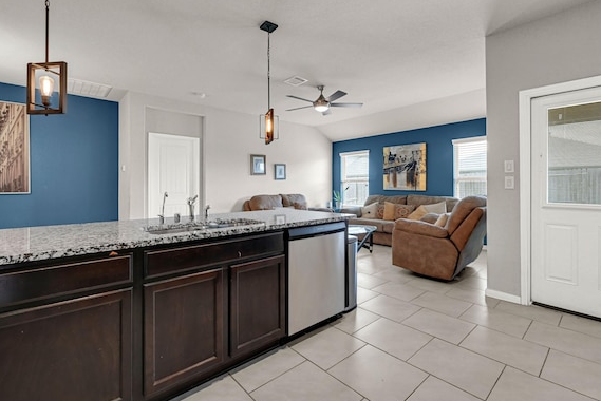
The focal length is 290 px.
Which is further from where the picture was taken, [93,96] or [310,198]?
[310,198]

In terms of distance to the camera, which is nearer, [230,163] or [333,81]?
[333,81]

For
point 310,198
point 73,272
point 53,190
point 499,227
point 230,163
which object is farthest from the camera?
point 310,198

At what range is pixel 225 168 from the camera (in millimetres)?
6391

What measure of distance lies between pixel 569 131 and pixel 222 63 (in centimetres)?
397

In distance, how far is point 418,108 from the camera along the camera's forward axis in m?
5.99

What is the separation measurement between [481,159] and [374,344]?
5.07m

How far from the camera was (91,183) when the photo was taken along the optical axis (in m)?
5.34

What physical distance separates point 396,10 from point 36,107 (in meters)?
2.98

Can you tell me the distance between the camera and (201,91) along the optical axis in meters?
5.12

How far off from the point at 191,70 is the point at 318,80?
1862 millimetres

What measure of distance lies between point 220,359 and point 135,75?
167 inches

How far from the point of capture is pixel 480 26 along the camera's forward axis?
117 inches

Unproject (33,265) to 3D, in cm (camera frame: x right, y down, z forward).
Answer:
(-112, 27, 125)

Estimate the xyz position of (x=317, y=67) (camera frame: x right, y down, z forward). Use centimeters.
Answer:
(23, -184, 400)

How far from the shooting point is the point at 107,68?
4.04 meters

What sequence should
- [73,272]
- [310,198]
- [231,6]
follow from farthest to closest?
[310,198] > [231,6] > [73,272]

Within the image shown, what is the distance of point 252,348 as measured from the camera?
6.77 ft

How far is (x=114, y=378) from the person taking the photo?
1492 millimetres

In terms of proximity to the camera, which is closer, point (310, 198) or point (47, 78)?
point (47, 78)

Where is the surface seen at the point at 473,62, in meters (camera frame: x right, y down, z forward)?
(2.30, -1.83, 3.86)

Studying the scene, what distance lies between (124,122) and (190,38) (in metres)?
2.93

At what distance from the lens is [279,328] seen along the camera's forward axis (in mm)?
2230
